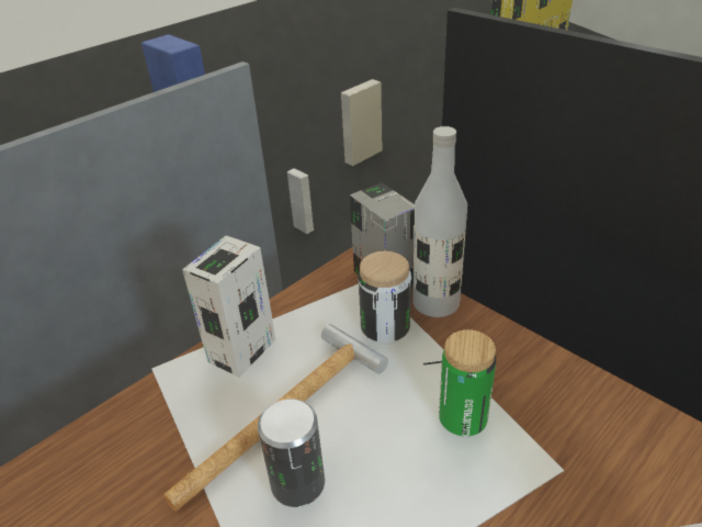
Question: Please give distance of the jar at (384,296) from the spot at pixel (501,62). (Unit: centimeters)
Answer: 47.3 centimeters

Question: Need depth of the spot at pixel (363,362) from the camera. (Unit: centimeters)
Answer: 87.5 centimeters

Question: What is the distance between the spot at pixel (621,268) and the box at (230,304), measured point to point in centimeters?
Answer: 67.3 centimeters

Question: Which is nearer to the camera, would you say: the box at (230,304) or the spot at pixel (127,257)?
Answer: The box at (230,304)

